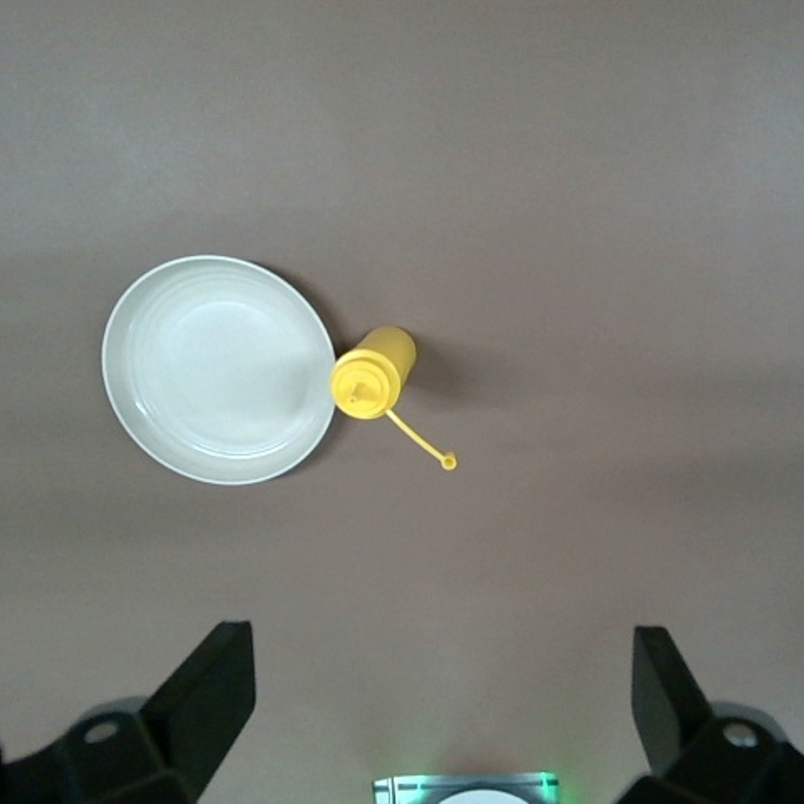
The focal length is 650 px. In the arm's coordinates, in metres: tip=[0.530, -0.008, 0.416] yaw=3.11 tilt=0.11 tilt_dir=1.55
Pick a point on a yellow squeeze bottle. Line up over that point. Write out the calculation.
Yellow squeeze bottle: at (371, 376)
Going straight down, the gripper lands at: (473, 367)
Error right in the image ~ -0.065 m
Error up in the image ~ 0.020 m
Image right, in the arm's axes = (cos(yaw), sin(yaw)) = (cos(3.11), sin(3.11)) = (-1.000, 0.032)
Image up, in the arm's axes = (-sin(yaw), cos(yaw)) = (-0.032, -1.000)
Move = error right * image right + error up * image up = -0.065 * (-1.000, 0.032) + 0.020 * (-0.032, -1.000) = (0.064, -0.022) m
Target = tip + move = (0.530, -0.008) + (0.064, -0.022) = (0.594, -0.030) m
Length of the move = sqrt(0.064**2 + (-0.022)**2) = 0.068 m
Lined up before moving (within 0.02 m)? 0.068 >= 0.02, so no
